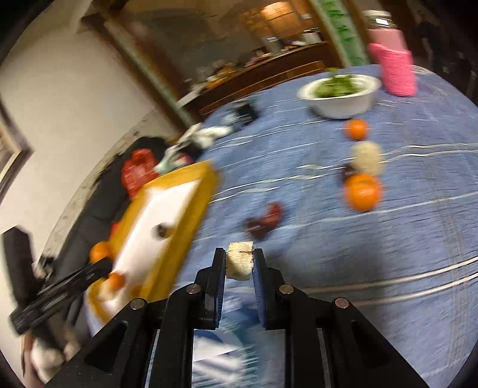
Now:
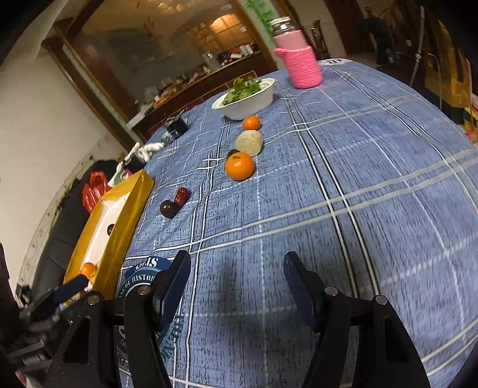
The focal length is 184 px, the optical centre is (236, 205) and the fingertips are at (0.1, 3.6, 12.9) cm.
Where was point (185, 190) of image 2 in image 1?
[279, 209]
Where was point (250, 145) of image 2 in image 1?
[372, 164]
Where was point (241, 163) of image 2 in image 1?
[368, 190]
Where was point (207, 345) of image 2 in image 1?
out of view
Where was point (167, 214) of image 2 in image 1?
[253, 239]
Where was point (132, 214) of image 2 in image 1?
[192, 218]
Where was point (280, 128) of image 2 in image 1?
[390, 145]
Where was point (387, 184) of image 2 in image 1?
out of view
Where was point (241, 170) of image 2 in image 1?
[368, 200]
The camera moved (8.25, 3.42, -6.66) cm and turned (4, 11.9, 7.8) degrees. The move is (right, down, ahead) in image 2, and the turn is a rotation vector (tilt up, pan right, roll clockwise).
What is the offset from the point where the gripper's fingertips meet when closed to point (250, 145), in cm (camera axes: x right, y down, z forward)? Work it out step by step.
Match in image 1: (372, 164)
Lens distortion: too large to triangulate
Estimated depth ≈ 24.2 cm
Right of the camera ≈ 2.0 cm
Down from the camera ≈ -8.3 cm
Offset = (right, down, depth) - fingertips = (2.0, -8.3, 24.2) - (0.1, 3.6, 12.9) = (1.9, -11.9, 11.3) cm
Between the fingers? no
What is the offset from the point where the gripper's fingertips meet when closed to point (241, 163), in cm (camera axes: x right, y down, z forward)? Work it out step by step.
Match in image 1: (368, 190)
Lens distortion: too large to triangulate
Estimated depth ≈ 21.7 cm
Right of the camera = (x - centre x) · depth / focal length = (241 - 236) · 21.7 / 184 = 0.6 cm
Down from the camera = (y - centre y) · depth / focal length = (163 - 205) · 21.7 / 184 = -5.0 cm
Offset = (right, down, depth) - fingertips = (0.6, -5.0, 21.7) - (0.1, 3.6, 12.9) = (0.5, -8.6, 8.8) cm
Between the fingers? no
